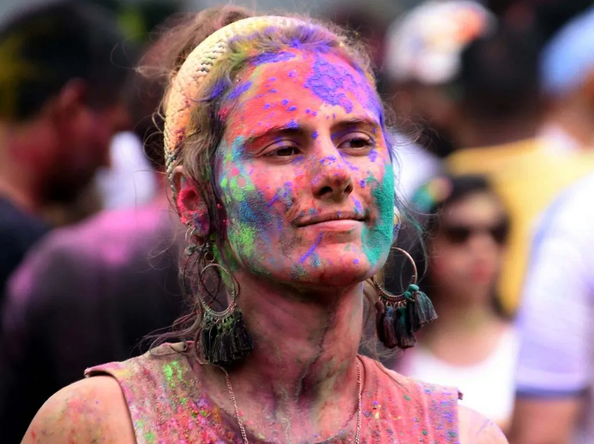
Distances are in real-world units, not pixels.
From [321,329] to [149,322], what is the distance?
3.45m

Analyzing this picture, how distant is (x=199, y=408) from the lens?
6.04 m

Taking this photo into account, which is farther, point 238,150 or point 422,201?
point 422,201

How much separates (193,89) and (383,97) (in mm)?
952

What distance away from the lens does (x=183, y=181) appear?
253 inches

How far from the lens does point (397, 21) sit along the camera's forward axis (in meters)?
17.9

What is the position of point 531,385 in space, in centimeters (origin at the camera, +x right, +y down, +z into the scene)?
(89, 62, 920)

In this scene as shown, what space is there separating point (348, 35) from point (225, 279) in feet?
3.25

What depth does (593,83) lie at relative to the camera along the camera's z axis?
442 inches

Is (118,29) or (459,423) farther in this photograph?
(118,29)

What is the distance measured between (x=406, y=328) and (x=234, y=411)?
1.78 feet

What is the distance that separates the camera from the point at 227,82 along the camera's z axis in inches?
247

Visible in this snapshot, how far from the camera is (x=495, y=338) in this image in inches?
479

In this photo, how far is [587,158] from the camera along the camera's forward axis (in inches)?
476

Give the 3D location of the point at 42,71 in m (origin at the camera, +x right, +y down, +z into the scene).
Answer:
(-1.14, -0.68, 10.95)

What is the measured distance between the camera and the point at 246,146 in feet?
19.9

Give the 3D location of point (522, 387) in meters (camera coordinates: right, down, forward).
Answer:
(0.86, 0.63, 9.27)

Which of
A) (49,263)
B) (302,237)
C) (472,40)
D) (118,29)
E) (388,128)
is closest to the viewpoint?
(302,237)

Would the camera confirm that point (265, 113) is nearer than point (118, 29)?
Yes

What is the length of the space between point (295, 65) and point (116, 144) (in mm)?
7388

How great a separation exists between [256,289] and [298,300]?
0.15m

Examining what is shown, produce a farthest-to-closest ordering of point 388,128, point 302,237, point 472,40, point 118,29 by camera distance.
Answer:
point 472,40
point 118,29
point 388,128
point 302,237

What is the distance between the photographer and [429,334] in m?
12.1
